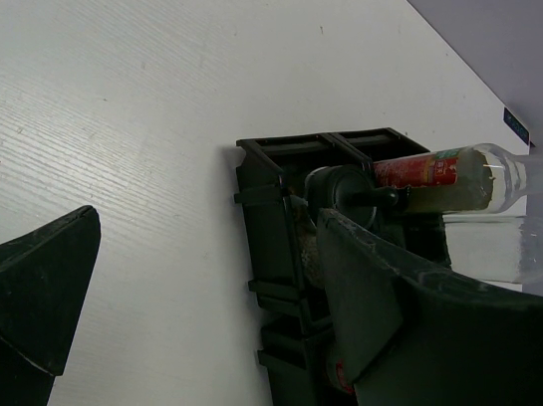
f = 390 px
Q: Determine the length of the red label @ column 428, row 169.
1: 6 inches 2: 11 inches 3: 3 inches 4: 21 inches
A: 3
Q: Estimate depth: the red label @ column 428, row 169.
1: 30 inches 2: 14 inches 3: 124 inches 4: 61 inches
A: 2
